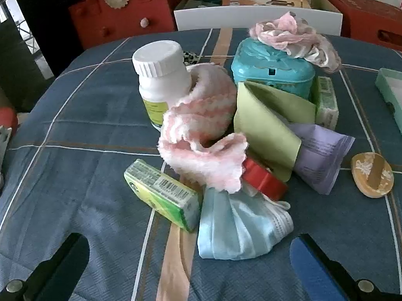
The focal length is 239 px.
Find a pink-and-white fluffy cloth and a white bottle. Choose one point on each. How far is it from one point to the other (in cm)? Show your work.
Pink-and-white fluffy cloth: at (202, 133), depth ≈ 20.7 cm
White bottle: at (164, 75), depth ≈ 22.2 cm
Gap across the image ≈ 7.1 cm
Depth gap = 22.2 − 20.7 = 1.5 cm
Distance = √(gap across the image² + depth gap²) = √(7.1² + 1.5²) = 7.3 cm
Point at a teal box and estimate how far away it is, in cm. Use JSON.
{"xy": [271, 71], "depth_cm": 20.0}
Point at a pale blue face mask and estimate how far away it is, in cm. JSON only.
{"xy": [237, 230], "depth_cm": 18.1}
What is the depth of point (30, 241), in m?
0.223
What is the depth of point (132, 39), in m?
0.502
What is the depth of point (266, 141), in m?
0.198
